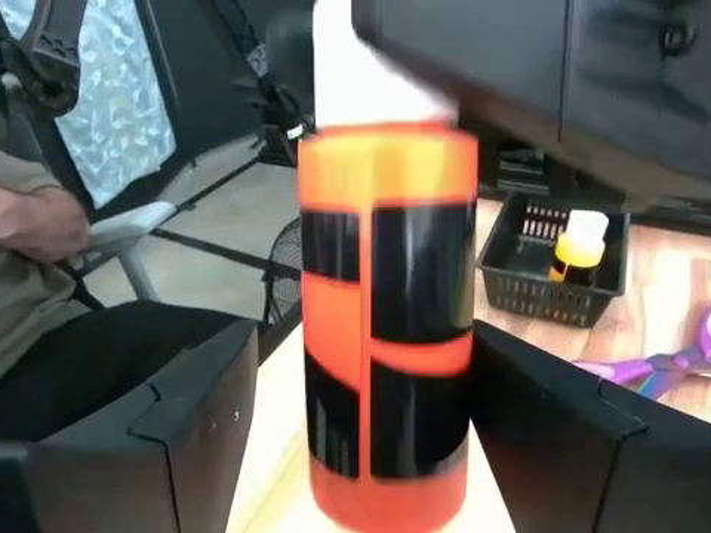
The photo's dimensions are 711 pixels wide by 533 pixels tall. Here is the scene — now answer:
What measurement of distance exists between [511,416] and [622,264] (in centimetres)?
37.3

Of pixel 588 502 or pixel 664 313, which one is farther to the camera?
pixel 664 313

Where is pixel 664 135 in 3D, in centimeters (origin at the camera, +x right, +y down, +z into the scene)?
(5.0, -2.1, 8.1)

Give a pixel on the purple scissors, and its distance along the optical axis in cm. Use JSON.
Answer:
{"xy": [692, 354], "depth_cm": 38.7}

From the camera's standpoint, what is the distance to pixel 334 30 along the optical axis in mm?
73

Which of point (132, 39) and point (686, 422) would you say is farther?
point (132, 39)

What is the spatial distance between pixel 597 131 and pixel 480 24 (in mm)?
25

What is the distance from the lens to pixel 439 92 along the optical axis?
0.245 feet

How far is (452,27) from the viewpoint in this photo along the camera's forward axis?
69 mm

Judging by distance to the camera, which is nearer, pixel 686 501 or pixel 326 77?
pixel 686 501

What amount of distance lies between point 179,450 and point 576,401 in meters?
0.06

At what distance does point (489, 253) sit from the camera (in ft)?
1.46

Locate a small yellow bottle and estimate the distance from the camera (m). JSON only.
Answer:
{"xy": [576, 245], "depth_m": 0.389}

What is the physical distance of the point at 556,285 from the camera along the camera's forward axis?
40.0 cm

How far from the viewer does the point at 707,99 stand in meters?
0.09

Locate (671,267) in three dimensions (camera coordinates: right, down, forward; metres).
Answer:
(0.306, 0.001, 0.487)

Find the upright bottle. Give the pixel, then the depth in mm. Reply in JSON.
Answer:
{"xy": [387, 317], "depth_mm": 79}

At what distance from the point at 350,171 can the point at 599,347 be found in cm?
39.4

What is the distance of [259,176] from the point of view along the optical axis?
2.67 meters

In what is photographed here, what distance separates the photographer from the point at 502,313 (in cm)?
44.5

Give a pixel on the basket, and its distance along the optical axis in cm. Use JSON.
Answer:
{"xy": [536, 295], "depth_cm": 41.7}
